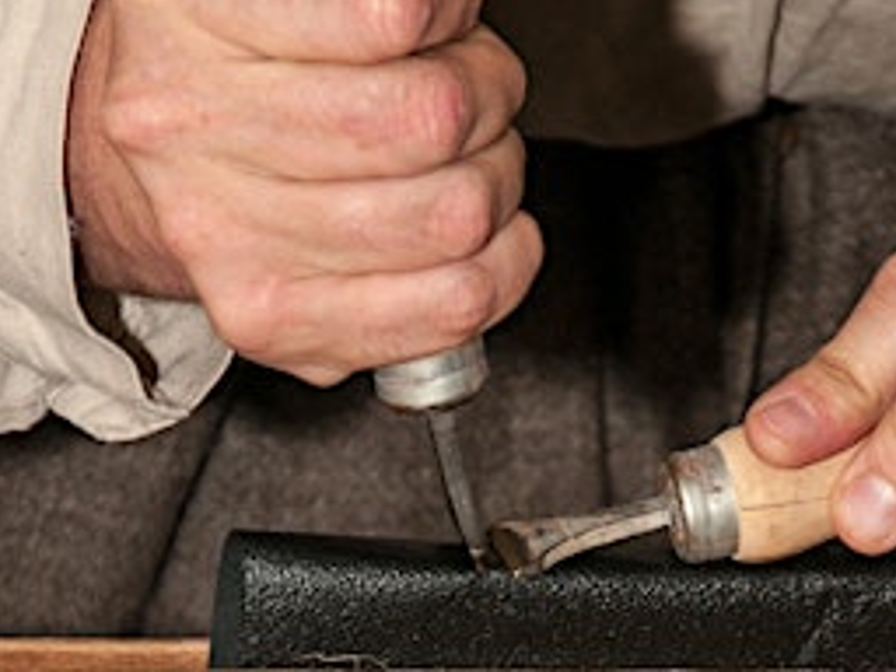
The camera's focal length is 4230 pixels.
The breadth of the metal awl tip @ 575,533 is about 0.8 cm.
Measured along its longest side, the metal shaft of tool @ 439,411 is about 4.2 cm.
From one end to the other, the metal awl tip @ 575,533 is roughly 3.5 cm.
